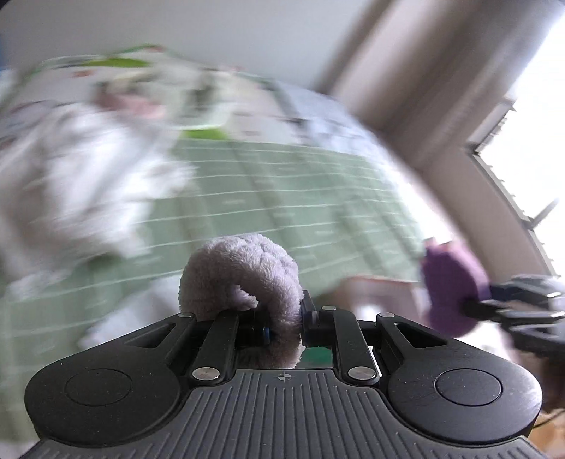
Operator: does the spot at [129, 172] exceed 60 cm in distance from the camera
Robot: No.
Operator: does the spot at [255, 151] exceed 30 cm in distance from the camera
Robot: Yes.
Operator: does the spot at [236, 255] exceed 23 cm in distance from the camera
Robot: No.
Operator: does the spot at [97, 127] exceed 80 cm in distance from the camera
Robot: No.
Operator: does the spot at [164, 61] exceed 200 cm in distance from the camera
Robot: No.
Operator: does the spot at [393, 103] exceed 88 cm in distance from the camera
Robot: Yes.
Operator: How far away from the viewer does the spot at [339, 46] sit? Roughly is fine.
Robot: It's roughly 117 cm from the lens.
